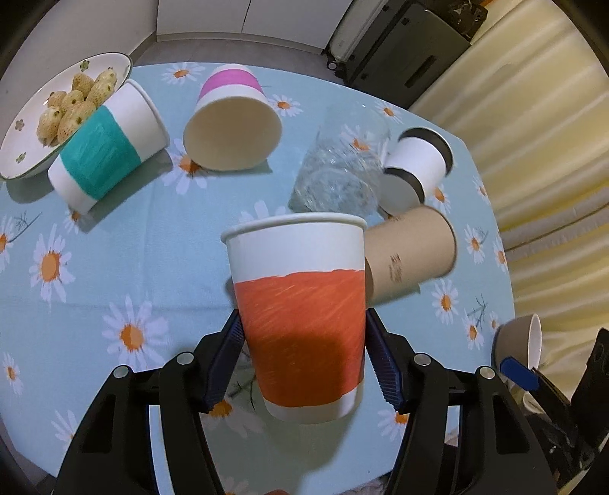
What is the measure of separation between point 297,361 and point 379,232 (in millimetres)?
109

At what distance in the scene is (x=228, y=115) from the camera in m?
0.132

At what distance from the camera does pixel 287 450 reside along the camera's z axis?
0.448ft

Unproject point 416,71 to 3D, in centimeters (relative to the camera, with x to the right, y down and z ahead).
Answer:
(48.5, -80.0, 70.2)

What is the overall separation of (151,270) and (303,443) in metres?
0.175

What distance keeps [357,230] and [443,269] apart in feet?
0.395

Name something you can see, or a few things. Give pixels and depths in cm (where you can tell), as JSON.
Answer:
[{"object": "black-banded cup", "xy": [415, 163], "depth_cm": 19.1}, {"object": "orange-banded paper cup", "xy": [301, 312], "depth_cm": 8.5}, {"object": "daisy tablecloth", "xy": [114, 267], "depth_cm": 13.1}, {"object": "brown cup", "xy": [410, 254], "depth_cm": 15.4}, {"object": "teal cup", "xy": [102, 153]}, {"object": "snack plate", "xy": [22, 153]}]

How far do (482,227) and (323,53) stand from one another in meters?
1.394

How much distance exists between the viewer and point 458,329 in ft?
0.757

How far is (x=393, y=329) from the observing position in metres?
0.198

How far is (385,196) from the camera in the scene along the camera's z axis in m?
0.213

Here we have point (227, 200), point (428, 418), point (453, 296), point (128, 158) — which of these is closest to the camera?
point (428, 418)

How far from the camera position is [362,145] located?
15.9 cm

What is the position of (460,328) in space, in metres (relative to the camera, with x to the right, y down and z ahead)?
(0.190, 0.090, 0.233)

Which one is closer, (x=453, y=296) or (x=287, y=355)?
(x=287, y=355)

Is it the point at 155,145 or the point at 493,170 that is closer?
the point at 155,145

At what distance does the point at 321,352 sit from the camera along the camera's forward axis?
0.086 metres

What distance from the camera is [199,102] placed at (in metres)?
0.127
